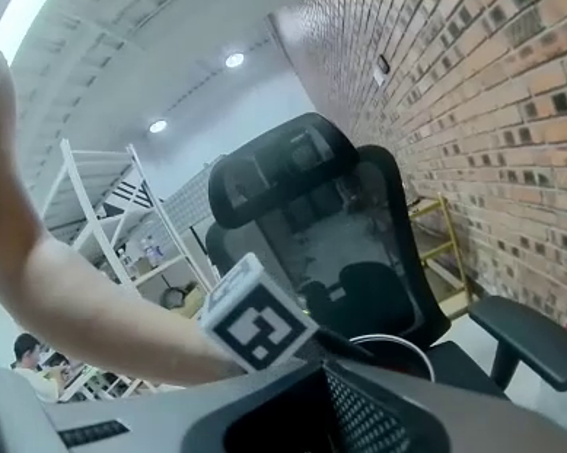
Input: Check whether the distance from the camera to the spot at 232,128 is below 2 metres. Answer yes or no.
Output: no
Input: Need depth of the spot at 404,53 from the camera. Report lengths in metres. Leave out the unit.
Output: 0.717
Input: What's the camera's distance to the spot at 357,319 (metres)? Leave out the unit.
Output: 0.495
Input: is the spot at 507,166 nearer to camera compared to the spot at 487,211
Answer yes or no.
Output: yes
